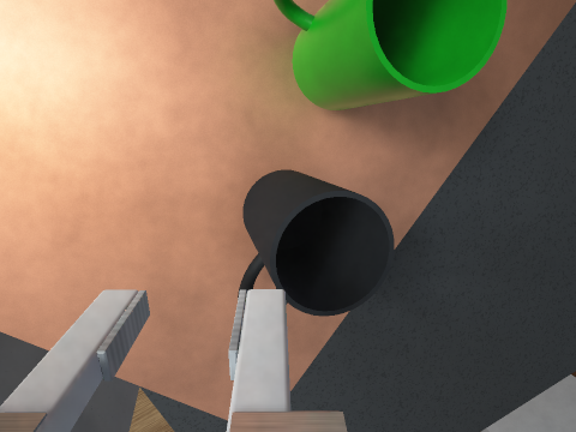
Which lies at a shorter distance from the camera: the surface at column 96, row 259 or the surface at column 487, row 81? Reply in plain English.
Answer: In this photo, of the surface at column 96, row 259 and the surface at column 487, row 81, the one closer to the camera is the surface at column 96, row 259.
Is the camera more than 10cm away from the surface at column 321, row 147?
Answer: yes
In this photo, does the surface at column 64, row 89 lie less than 43cm from the point the shot was taken from?
Answer: yes
